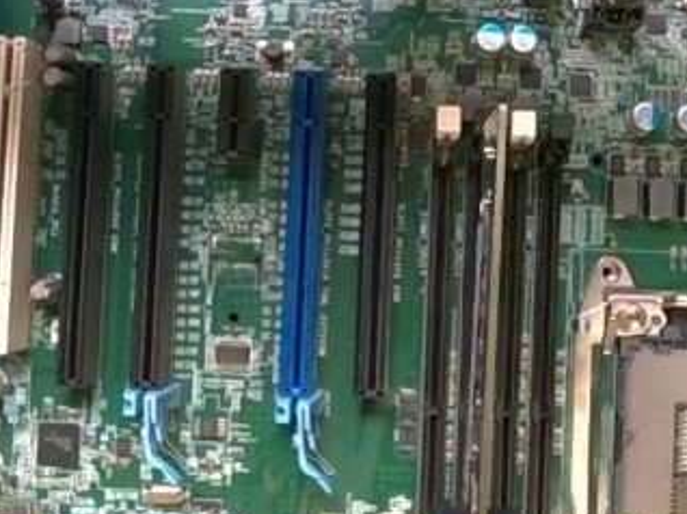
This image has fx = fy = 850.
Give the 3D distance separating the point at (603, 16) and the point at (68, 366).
7.0 inches
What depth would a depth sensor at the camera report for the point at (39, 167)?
9.7 inches
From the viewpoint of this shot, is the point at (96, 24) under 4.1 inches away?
no
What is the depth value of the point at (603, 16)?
9.1 inches
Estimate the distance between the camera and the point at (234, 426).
9.7 inches
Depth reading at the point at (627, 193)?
9.3 inches
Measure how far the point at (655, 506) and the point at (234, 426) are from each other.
4.8 inches
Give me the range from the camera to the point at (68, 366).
9.5 inches
